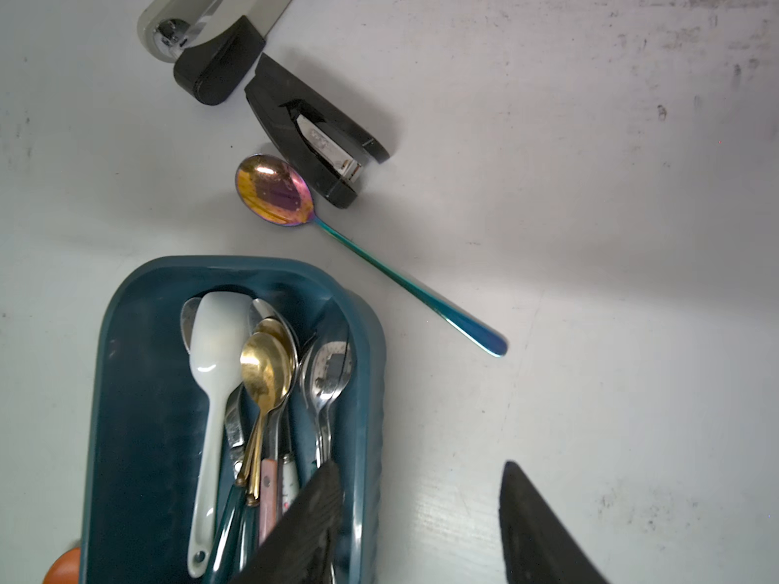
Input: is the black stapler less than 4 inches across
Options: No | Yes
Output: Yes
Input: Imagine sliding the rainbow-coloured spoon seen at (x=273, y=189) to where the black stapler seen at (x=314, y=131) is: how far left/right, up/down and forward/back does it go, by the camera's axes?
Options: 1.2 inches to the right, 1.2 inches down, 0.4 inches back | 1.2 inches to the left, 1.2 inches down, 0.4 inches back | 1.2 inches to the left, 1.2 inches up, 0.4 inches back | 1.2 inches to the right, 1.2 inches up, 0.4 inches back
Output: 1.2 inches to the right, 1.2 inches up, 0.4 inches back
